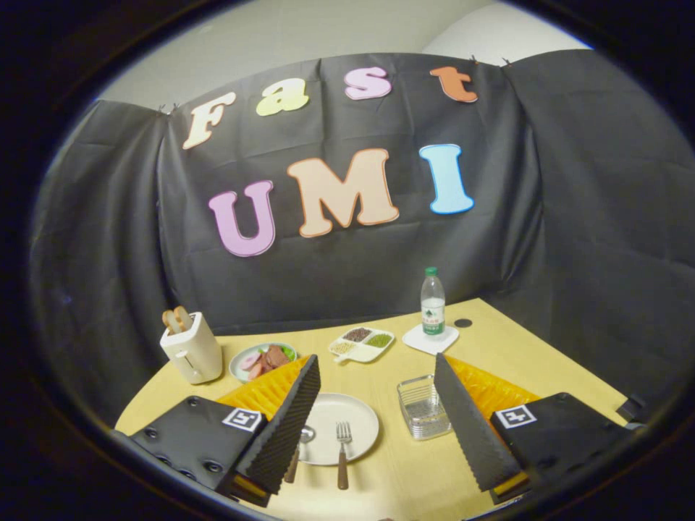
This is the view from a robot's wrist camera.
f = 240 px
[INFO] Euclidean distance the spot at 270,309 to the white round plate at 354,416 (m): 0.676
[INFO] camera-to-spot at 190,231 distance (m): 0.886
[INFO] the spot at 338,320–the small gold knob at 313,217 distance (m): No small gold knob visible.
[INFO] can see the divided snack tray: Yes.
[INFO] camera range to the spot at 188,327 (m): 0.559
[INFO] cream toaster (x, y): 191,347
